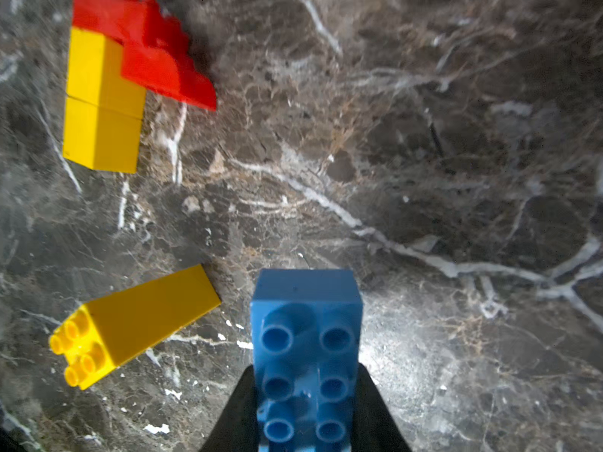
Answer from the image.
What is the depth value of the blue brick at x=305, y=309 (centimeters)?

I'd estimate 7.1 centimeters.

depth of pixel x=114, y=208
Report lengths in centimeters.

Its depth is about 21.3 centimeters.

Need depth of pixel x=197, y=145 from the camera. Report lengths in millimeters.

Estimated at 178 millimeters.

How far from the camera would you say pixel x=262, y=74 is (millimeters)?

The camera is 157 millimeters from pixel x=262, y=74.

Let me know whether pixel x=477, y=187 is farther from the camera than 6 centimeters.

Yes

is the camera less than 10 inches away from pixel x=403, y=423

Yes

